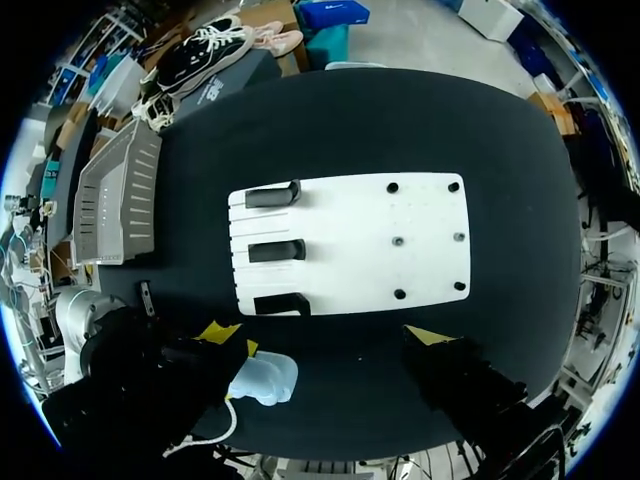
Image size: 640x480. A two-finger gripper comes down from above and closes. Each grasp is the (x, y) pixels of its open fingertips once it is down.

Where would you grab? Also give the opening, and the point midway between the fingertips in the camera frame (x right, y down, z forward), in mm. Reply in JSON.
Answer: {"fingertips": [[276, 181], [279, 217]], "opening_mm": 42, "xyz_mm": [-53, -59, 232]}

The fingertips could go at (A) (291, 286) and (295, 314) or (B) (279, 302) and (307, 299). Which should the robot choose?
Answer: A

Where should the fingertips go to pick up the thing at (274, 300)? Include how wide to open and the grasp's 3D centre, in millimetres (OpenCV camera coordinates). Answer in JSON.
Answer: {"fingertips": [[282, 284], [288, 318]], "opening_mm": 43, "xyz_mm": [-45, 59, 236]}

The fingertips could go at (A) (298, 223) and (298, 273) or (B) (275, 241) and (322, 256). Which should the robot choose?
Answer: A

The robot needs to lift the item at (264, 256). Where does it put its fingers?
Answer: [[279, 231], [283, 268]]

